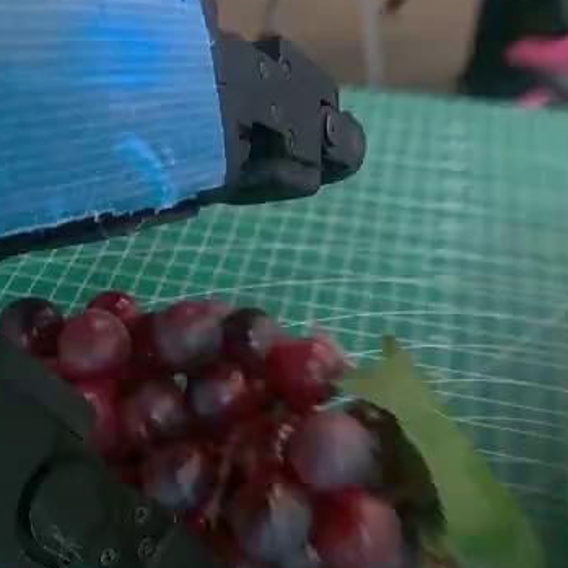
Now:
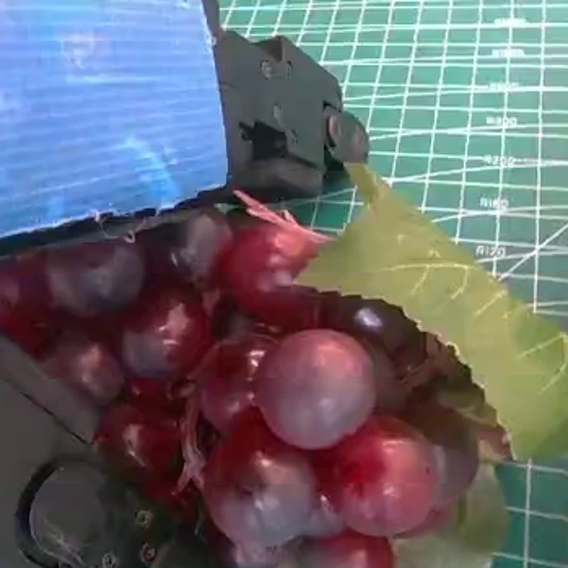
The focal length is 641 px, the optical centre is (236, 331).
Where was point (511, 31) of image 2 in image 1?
[454, 212]
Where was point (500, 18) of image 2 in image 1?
[445, 200]
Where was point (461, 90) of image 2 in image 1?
[411, 248]
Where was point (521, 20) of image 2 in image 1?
[462, 203]
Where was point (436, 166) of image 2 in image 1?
[391, 306]
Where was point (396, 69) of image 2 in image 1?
[364, 226]
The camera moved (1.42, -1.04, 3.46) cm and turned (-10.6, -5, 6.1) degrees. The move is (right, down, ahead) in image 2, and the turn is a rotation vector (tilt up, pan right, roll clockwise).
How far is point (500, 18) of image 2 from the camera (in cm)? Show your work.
In image 1: (445, 200)
Lens distortion: small
Corrected for the turn = (445, 200) rotated by (10.6, 5, -6.1) degrees = (501, 36)
Parallax in y = 36 − 18 = 18 px
Pixels from centre = 36 − 331 = -295 px
Depth = (focal length × move down − pixels from centre × move ahead) ÷ parallax = (641 × (-1.04) − (-295) × 3.46) ÷ 18 = (-666.64 − (-1020.7)) ÷ 18 = 354.06 ÷ 18 = 19.7 cm
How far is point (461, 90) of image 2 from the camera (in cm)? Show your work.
In image 1: (411, 248)
Lens distortion: small
Corrected for the turn = (411, 248) rotated by (10.6, 5, -6.1) degrees = (465, 96)
Parallax in y = 96 − 90 = 6 px, too small to triangulate
Depth ≈ 19.0 cm
